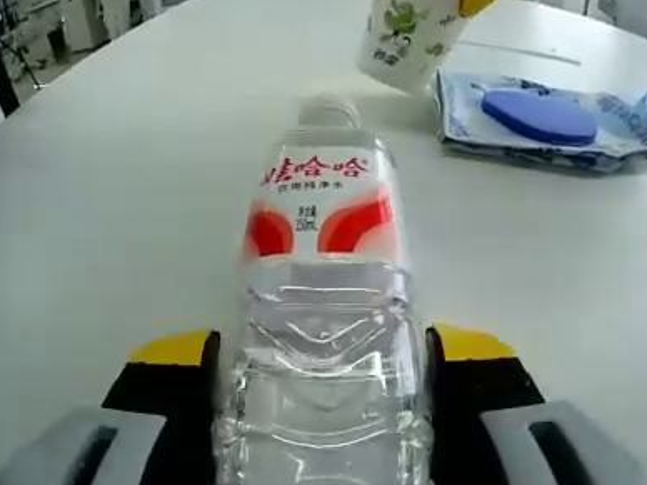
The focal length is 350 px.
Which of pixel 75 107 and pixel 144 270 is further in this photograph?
pixel 75 107

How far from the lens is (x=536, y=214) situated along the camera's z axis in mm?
171

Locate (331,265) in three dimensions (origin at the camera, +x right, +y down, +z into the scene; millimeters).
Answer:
(2, 6, 95)

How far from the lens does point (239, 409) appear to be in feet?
0.27

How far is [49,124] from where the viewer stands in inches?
10.17

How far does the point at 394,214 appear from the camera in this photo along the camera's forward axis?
0.11m

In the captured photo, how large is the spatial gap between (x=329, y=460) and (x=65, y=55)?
15.702 feet

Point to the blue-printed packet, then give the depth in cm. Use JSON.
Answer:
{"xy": [546, 117], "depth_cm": 21.8}

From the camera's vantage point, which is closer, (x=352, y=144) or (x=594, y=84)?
(x=352, y=144)

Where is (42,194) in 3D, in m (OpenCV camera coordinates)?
(-0.199, -0.023, 0.189)

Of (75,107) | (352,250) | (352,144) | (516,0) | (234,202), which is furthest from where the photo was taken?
(516,0)

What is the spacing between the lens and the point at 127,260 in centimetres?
15.7

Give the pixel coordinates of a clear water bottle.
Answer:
(324,332)

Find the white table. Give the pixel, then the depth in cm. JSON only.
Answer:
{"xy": [112, 200], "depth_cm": 18.5}

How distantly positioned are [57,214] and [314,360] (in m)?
0.19

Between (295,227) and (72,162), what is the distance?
220 mm

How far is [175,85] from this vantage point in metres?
0.29

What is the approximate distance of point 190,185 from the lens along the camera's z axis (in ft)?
0.63

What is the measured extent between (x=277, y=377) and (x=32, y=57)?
4.51 metres

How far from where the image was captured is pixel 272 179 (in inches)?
4.54
